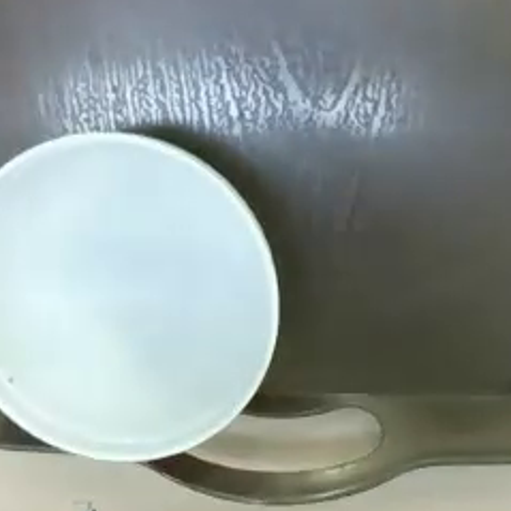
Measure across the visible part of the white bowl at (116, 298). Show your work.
Physical size ≈ 11.7 cm
Edges: (112, 133), (112, 458)
Size in pixels = 458 − 133 = 325 px
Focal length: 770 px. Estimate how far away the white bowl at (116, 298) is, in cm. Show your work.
Distance = focal length × physical size ÷ size in pixels = 770 × 11.7 ÷ 325 = 27.7 cm
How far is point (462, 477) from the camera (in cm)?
33.4
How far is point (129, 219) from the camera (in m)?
0.267
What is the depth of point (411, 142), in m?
0.290
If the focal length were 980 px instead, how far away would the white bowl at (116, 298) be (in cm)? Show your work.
Distance = focal length × physical size ÷ size in pixels = 980 × 11.7 ÷ 325 = 35.3 cm
